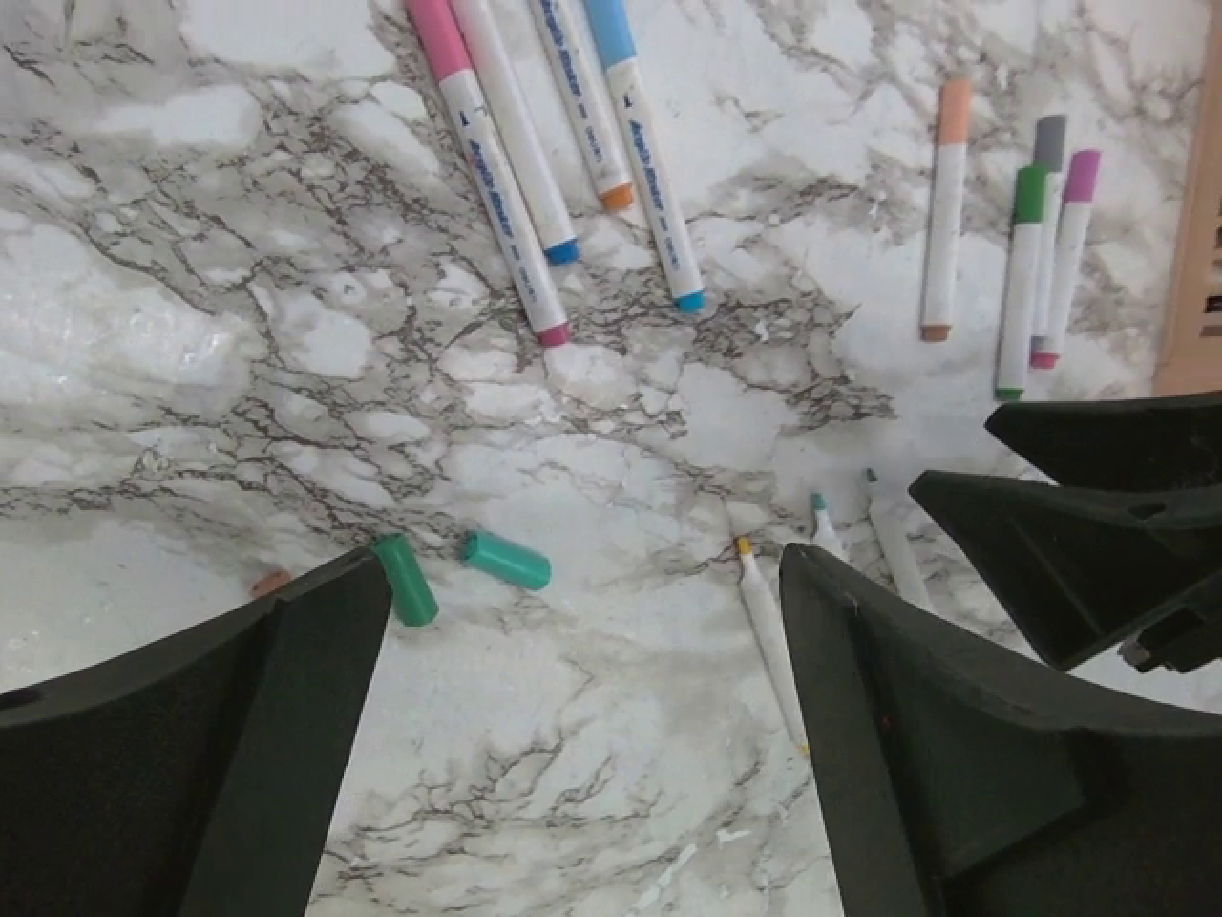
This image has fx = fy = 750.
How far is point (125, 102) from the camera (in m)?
0.204
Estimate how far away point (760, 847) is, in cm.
34.3
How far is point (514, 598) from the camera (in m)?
0.273
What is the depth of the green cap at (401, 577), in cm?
25.0
